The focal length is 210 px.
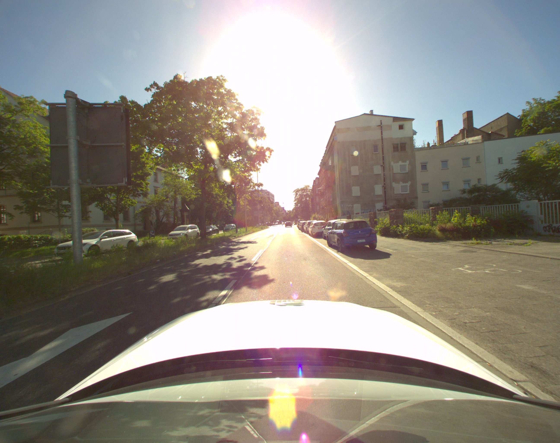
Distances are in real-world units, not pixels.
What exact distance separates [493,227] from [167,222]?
4426 cm

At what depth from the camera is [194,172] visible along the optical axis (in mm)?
15078

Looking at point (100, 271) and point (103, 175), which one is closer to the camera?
point (100, 271)

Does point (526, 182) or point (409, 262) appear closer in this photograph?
point (409, 262)

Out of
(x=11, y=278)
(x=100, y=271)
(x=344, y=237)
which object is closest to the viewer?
(x=11, y=278)

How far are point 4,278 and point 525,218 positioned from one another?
19.0 metres

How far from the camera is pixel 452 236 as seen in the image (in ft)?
35.1

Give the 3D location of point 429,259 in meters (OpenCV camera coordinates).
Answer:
(4.74, 1.27, 6.80)

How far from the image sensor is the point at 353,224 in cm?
995

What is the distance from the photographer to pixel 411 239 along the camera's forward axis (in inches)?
463

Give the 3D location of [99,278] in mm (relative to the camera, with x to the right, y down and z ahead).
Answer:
(-4906, 1515, 5577)

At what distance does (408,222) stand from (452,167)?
99.4 feet

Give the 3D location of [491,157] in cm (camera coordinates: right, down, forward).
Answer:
(3343, -995, 3374)

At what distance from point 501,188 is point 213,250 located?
38.7 meters

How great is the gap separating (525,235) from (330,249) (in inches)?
362

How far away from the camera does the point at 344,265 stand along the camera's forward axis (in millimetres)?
7097

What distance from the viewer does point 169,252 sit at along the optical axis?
9.41 metres

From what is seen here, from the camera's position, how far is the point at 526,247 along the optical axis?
734 cm

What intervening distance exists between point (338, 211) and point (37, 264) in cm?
3814

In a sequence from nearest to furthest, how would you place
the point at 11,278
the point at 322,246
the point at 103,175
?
the point at 11,278
the point at 103,175
the point at 322,246

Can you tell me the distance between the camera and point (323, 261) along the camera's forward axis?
776 cm

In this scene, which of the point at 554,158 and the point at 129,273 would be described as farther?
the point at 554,158

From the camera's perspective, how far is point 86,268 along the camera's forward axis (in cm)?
549
